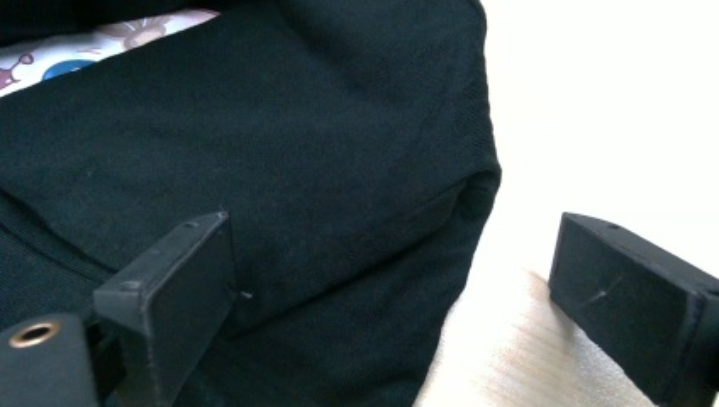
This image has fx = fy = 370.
the surface at [238, 229] observed depth: 9.4 cm
nearest to cam (the surface at [360, 314]|the surface at [563, 85]): the surface at [360, 314]
depth reading for the surface at [60, 306]: 8.8 cm
further back: the surface at [389, 185] or the surface at [631, 173]: the surface at [631, 173]
the surface at [423, 124] range from camera: 10.7 cm
Euclidean the surface at [360, 314]–the surface at [60, 306]: 7.2 cm
